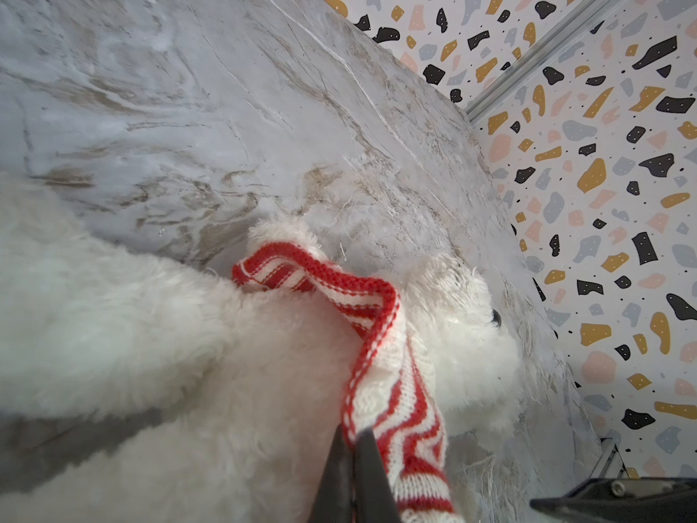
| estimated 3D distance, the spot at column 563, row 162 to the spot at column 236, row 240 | 0.707 m. |
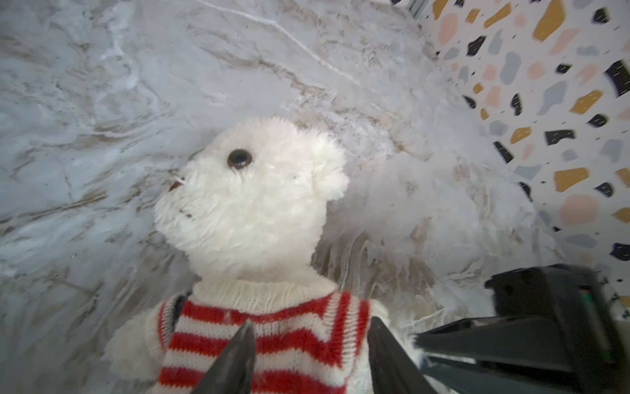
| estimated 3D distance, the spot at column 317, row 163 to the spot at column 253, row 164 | 0.047 m. |
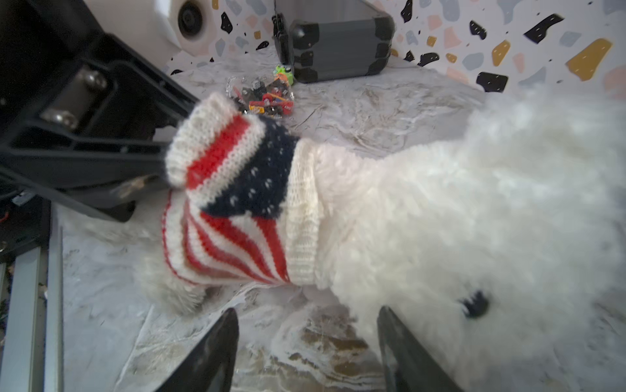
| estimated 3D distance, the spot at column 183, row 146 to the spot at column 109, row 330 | 0.215 m. |
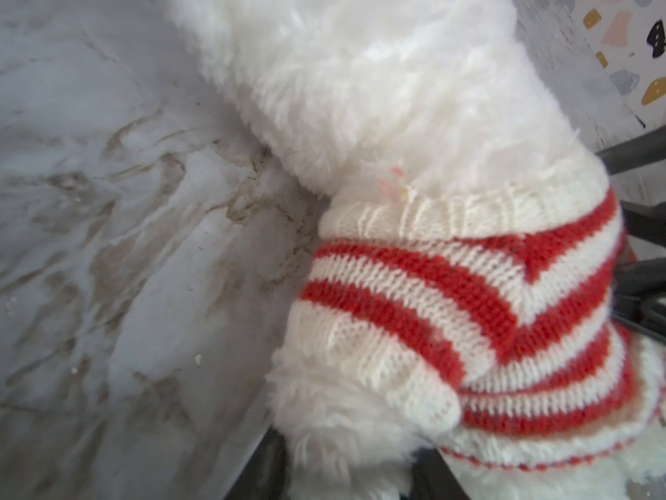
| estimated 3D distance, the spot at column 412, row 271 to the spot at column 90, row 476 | 0.114 m. |
